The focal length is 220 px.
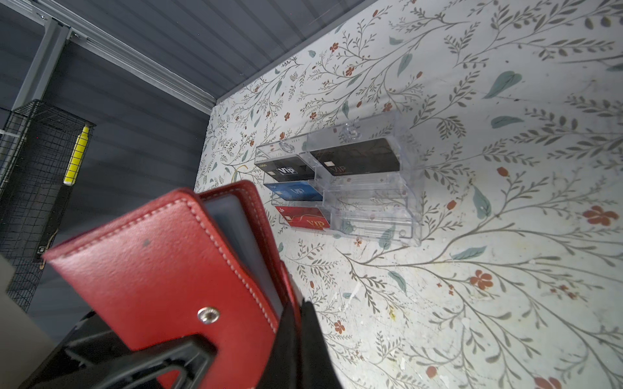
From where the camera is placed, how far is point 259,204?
0.10 m

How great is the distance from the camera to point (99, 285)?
3.26 inches

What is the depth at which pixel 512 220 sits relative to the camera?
19.3 cm

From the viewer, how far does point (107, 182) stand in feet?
1.90

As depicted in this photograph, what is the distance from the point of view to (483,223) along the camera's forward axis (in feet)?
0.68

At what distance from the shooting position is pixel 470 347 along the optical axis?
0.19 meters

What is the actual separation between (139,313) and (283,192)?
0.798ft

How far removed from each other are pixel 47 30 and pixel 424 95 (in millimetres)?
803

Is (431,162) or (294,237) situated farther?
(294,237)

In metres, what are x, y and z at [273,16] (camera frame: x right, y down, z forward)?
(-0.056, -0.346, 0.464)

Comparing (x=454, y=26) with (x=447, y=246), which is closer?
(x=447, y=246)

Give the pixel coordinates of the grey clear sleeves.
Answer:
(235, 219)

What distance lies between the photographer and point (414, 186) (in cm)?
25.4

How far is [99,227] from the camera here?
0.08 meters

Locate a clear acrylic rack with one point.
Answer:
(374,216)

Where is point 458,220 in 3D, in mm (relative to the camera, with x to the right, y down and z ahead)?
(160, 29, 219)

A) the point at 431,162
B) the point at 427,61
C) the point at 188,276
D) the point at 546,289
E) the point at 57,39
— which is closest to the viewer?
the point at 188,276

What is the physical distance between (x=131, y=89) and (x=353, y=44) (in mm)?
632

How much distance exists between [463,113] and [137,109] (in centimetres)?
77.8
